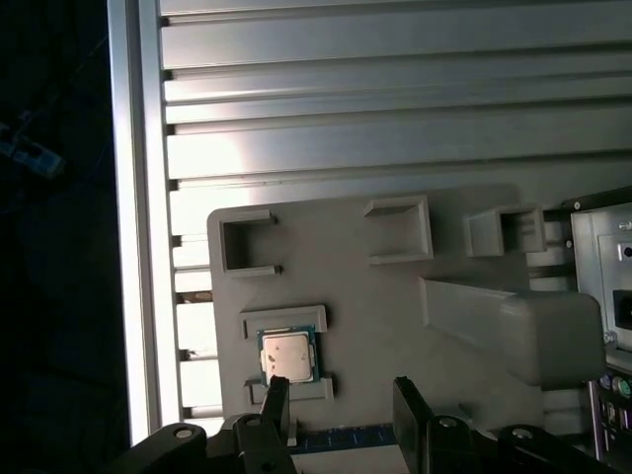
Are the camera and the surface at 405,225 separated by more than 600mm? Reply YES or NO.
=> NO
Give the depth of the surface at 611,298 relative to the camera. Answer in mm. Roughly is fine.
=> I'd say 256mm.
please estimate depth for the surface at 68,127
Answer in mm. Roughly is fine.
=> Roughly 1123mm from the viewpoint.
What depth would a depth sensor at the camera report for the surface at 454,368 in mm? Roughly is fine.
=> 268mm, roughly.
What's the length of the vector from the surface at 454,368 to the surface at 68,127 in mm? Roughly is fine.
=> I get 1251mm.
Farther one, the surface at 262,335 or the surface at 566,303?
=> That's the surface at 262,335.
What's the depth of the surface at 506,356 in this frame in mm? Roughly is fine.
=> I'd estimate 142mm.
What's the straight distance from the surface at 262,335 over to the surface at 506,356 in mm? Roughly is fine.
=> Somewhere around 155mm.
